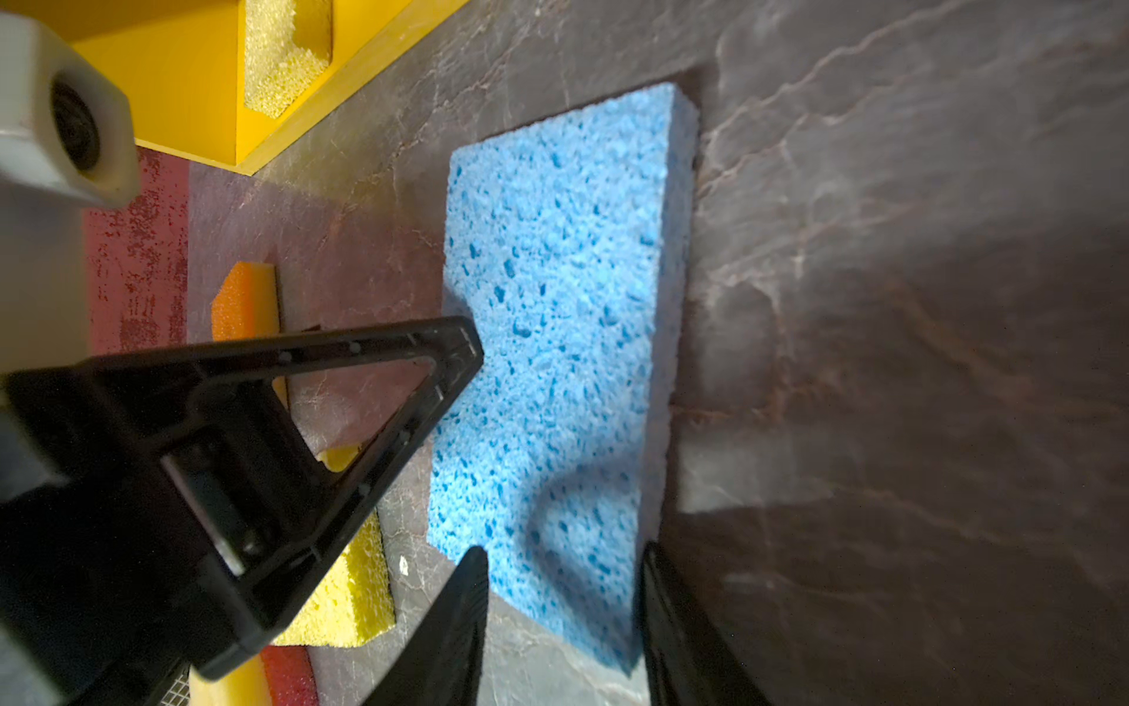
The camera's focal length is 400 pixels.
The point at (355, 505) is 4.5 cm above the tabletop.
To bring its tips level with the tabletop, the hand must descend 1.6 cm.
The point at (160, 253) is 1.5 cm above the tabletop.
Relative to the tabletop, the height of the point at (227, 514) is 6.8 cm.
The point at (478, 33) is 0.0 cm above the tabletop.
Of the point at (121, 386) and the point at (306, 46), the point at (121, 386) is higher.
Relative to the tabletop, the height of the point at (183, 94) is 4.2 cm.
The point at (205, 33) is 3.1 cm above the tabletop.
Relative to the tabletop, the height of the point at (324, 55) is 1.6 cm.
